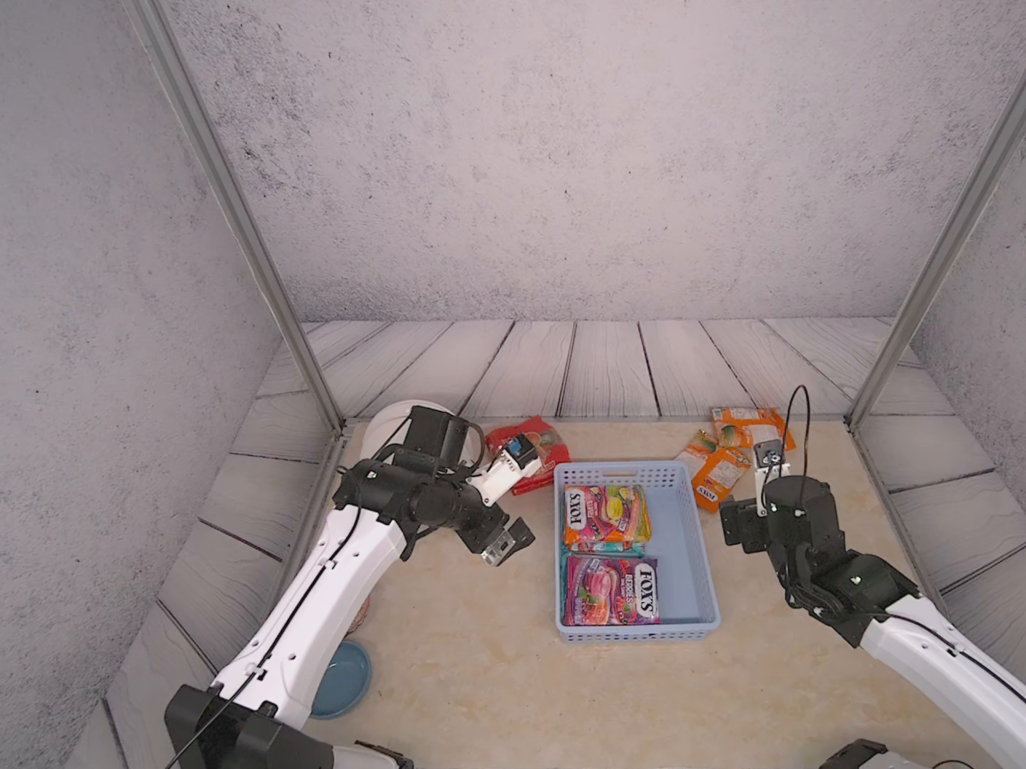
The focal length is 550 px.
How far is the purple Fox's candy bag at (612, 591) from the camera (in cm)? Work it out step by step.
Opposite edges: (612, 557), (612, 625)
Actual span: about 11.3 cm
Apparent span = 625 - 557 = 68 px
Depth = focal length * actual span / apparent span = 550 * 11.3 / 68 = 91.4 cm
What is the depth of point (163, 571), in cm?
74.0
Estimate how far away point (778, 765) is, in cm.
79.1
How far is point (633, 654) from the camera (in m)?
0.891
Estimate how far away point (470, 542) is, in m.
0.673
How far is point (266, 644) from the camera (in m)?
0.429
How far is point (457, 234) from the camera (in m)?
0.947
